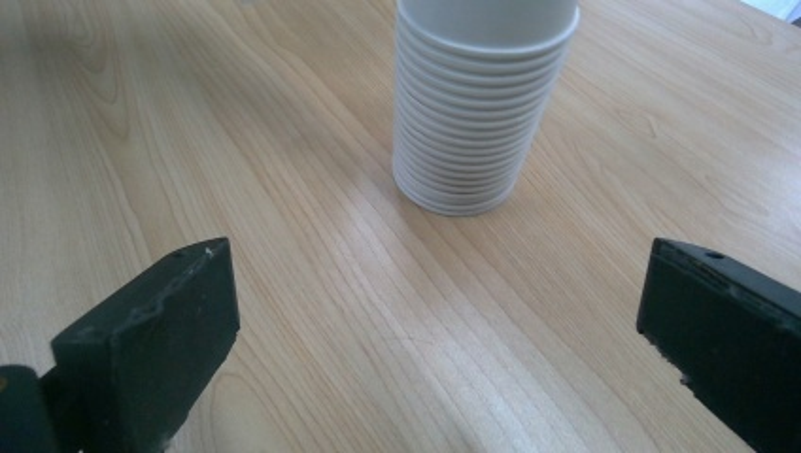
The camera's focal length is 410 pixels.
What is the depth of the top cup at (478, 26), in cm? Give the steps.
Real size ≈ 5.6 cm
Edge pixels: (416, 26), (571, 26)
Size in the image = 571 - 416 = 155 px
Distance = focal length × real size / size in the image = 410 × 5.6 / 155 = 14.8 cm
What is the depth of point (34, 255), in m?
0.21
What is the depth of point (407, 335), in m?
0.19
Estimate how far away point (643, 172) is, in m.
0.24
